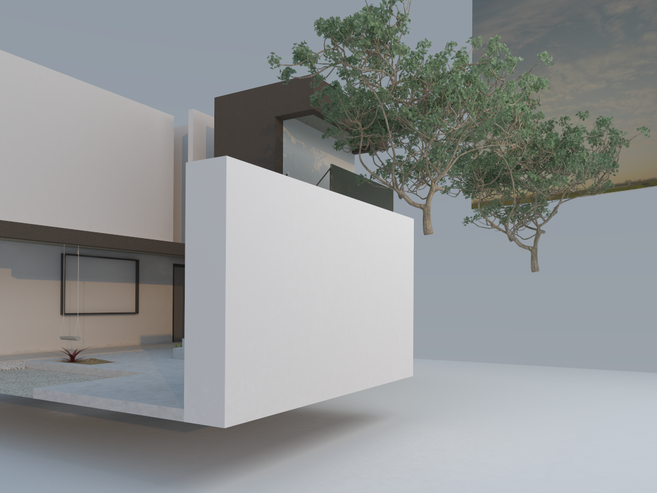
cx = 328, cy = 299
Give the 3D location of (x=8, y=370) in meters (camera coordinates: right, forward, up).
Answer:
(-5.00, 8.84, -1.10)

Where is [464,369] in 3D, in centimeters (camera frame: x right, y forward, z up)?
(359, 1493, -183)

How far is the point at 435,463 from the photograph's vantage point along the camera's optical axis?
6.14 metres

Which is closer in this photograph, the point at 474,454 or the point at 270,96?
the point at 474,454

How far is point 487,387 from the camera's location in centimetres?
1173

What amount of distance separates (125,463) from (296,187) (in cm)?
346

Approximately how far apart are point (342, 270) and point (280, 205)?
137 centimetres

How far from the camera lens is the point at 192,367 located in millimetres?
5100

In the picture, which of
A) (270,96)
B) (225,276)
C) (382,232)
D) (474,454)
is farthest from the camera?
(270,96)

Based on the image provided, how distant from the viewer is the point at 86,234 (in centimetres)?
1014

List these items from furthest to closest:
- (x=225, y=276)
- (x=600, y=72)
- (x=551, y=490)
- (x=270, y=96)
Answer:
(x=600, y=72) > (x=270, y=96) > (x=551, y=490) > (x=225, y=276)

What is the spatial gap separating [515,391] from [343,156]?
24.5 feet

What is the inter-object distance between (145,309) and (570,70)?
658 inches

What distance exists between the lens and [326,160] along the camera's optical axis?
1414 cm

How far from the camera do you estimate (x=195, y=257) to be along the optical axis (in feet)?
16.7

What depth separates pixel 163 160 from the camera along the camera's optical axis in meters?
14.2

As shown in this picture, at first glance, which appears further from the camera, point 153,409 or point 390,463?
point 390,463

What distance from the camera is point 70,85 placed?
1202 centimetres

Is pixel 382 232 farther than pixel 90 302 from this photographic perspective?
No

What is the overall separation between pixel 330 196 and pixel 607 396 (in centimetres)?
739

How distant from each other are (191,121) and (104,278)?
4456 millimetres

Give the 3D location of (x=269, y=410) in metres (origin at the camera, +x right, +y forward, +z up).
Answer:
(-0.57, 5.44, -1.06)

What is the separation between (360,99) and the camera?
955 cm
